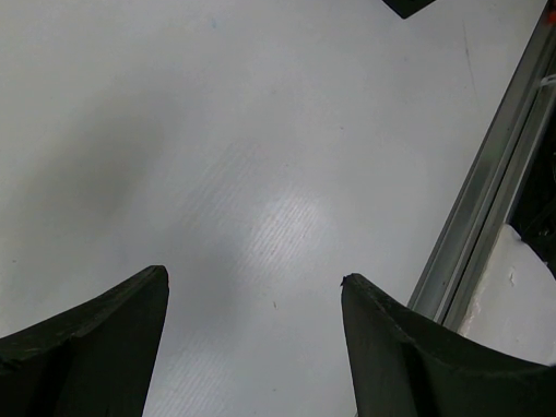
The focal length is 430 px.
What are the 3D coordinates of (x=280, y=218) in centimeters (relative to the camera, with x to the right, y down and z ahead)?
(0.1, 0.8, 30.4)

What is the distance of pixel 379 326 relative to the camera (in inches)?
3.80

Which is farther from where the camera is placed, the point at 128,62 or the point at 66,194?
the point at 128,62

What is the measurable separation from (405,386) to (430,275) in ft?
1.049

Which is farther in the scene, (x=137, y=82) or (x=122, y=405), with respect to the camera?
(x=137, y=82)

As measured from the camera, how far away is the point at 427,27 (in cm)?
39.9

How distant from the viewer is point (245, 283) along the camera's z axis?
0.938ft

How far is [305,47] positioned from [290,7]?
0.031 metres

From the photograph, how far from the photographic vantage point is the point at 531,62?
1.629ft

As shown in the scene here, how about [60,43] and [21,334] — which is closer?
[21,334]

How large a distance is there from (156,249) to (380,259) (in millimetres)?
181

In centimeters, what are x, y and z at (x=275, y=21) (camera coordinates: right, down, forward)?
(-0.2, -13.5, 31.7)

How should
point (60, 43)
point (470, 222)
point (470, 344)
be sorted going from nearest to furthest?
1. point (470, 344)
2. point (60, 43)
3. point (470, 222)

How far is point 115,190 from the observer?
9.85 inches

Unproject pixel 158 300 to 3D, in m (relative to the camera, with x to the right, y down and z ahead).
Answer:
(-0.040, 0.031, 0.141)

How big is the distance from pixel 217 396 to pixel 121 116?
185mm

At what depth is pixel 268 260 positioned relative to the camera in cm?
29.6

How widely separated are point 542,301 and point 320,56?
13.71 inches

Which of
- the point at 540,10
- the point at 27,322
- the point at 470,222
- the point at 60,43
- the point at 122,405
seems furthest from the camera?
the point at 540,10

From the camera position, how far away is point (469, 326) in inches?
15.25

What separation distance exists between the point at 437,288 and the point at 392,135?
0.141m

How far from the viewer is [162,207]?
0.263 metres

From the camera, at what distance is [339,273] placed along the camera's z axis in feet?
1.068
